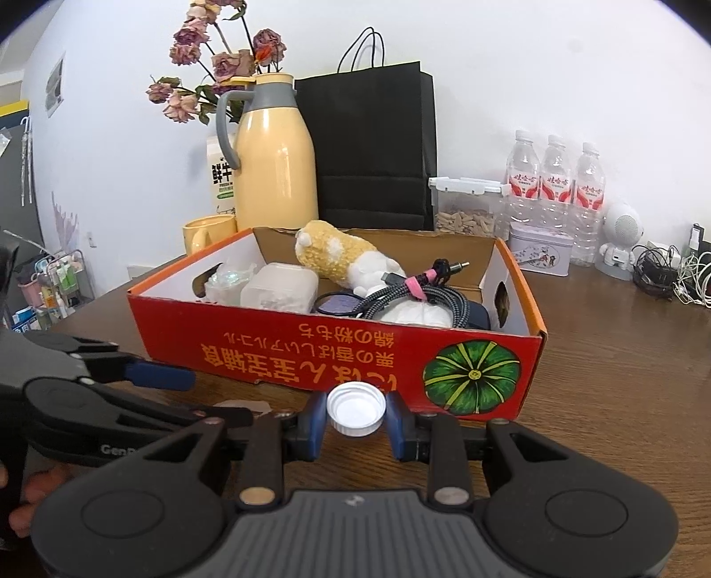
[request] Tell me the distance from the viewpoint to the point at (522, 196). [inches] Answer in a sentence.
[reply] In this image, the depth of the point at (522, 196) is roughly 19.0 inches.
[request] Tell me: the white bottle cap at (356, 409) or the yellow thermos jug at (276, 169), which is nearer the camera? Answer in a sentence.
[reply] The nearer to the camera, of the white bottle cap at (356, 409) and the yellow thermos jug at (276, 169), is the white bottle cap.
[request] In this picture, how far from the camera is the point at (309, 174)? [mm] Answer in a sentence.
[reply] The point at (309, 174) lies at roughly 482 millimetres from the camera.
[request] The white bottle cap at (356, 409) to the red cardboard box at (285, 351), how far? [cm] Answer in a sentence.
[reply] In the real scene, the white bottle cap at (356, 409) and the red cardboard box at (285, 351) are separated by 9.8 centimetres, point to point.
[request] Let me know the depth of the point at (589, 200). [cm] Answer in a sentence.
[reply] The camera sees the point at (589, 200) at a depth of 43.1 centimetres.
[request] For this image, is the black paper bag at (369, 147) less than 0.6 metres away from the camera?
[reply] yes
